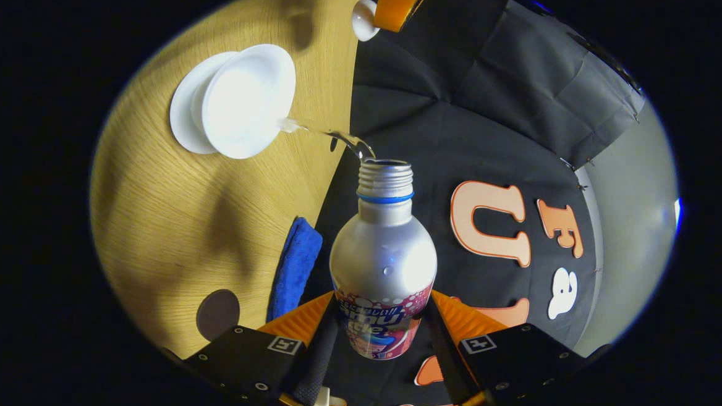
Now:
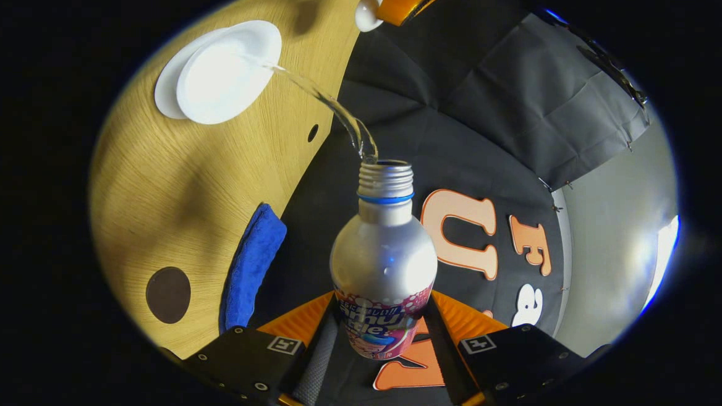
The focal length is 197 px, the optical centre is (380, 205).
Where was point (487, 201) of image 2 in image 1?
[513, 188]
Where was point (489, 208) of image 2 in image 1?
[516, 195]
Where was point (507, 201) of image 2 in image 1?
[533, 185]
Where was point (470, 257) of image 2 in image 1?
[502, 246]
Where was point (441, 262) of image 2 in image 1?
[473, 254]
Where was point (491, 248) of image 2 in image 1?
[522, 235]
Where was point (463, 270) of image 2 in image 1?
[497, 260]
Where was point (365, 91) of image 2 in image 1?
[376, 93]
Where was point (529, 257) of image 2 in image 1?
[560, 240]
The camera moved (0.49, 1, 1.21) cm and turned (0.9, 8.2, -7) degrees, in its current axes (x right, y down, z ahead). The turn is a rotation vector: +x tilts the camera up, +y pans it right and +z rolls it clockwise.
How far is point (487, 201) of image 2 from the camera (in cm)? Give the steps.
In image 1: (513, 188)
Lens distortion: too large to triangulate
Estimated depth ≈ 58.5 cm
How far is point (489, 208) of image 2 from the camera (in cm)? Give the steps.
In image 1: (516, 195)
Lens distortion: too large to triangulate
Estimated depth ≈ 57.6 cm
